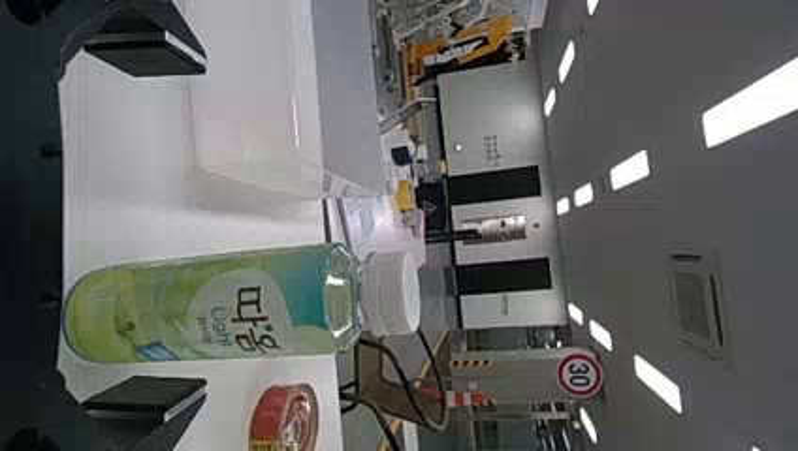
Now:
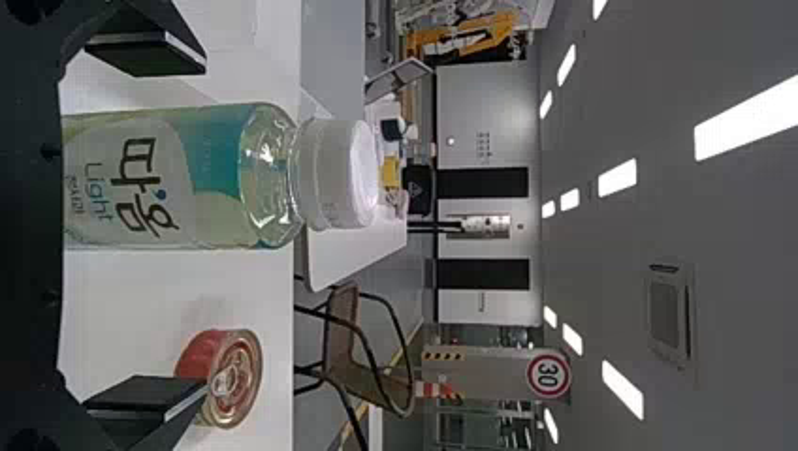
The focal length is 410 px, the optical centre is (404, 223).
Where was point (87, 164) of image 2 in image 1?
[213, 308]
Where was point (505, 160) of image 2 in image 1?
[514, 161]
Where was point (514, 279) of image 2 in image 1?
[535, 278]
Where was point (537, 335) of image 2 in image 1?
[564, 333]
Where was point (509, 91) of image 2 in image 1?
[511, 92]
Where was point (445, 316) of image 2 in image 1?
[469, 322]
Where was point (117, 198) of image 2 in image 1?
[236, 331]
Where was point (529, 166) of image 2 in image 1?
[539, 164]
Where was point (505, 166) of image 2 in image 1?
[515, 166]
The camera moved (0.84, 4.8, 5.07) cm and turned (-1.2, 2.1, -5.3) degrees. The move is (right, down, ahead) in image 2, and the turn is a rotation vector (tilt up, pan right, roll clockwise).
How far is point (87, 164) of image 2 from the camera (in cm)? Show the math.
Same point in image 1: (213, 308)
Lens distortion: small
Without the rotation = (213, 308) rotated by (1.2, -2.1, 5.3) degrees = (188, 282)
Parallax in y = 282 - 164 = 118 px
Pixels from centre = 282 - 223 = 59 px
Depth = (focal length * move down - pixels from centre * move ahead) / parallax = (410 * 4.8 - 59 * 5.07) / 118 = (1968 - 299.13) / 118 = 1668.87 / 118 = 14.1 cm
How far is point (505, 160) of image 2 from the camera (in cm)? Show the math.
Same point in image 1: (514, 161)
Lens distortion: small
Without the rotation = (514, 161) rotated by (1.2, -2.1, 5.3) degrees = (504, 163)
Parallax in y = 163 - 160 = 3 px, too small to triangulate
Depth by eye ~ 713.6 cm
